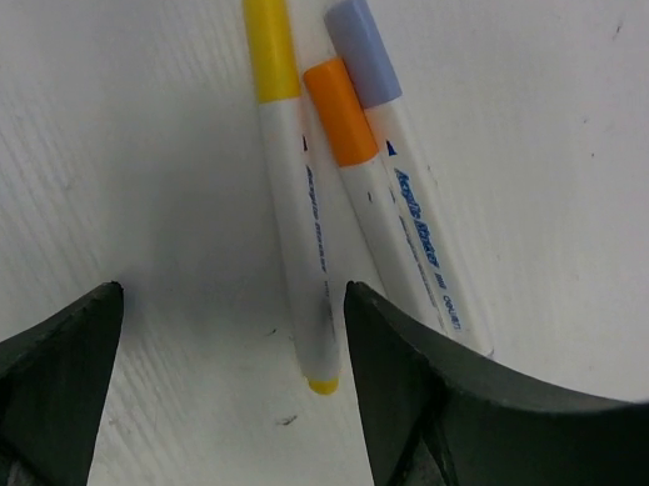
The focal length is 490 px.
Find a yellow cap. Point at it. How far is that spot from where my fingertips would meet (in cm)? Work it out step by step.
Where the fingertips would meet: at (239, 295), depth ≈ 14.8 cm
Yellow cap: at (276, 83), depth ≈ 13.5 cm
Ahead = object depth − fingertip depth = 13.5 − 14.8 = -1.3 cm
Right of the fingertips ≈ 1.1 cm
Down from the fingertips ≈ -6.1 cm
Distance = √(ahead² + right² + down²) = √((-1.3)² + 1.1² + (-6.1)²) = 6.3 cm
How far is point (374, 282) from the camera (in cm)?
15.3
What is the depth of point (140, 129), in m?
0.142
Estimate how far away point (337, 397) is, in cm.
16.2
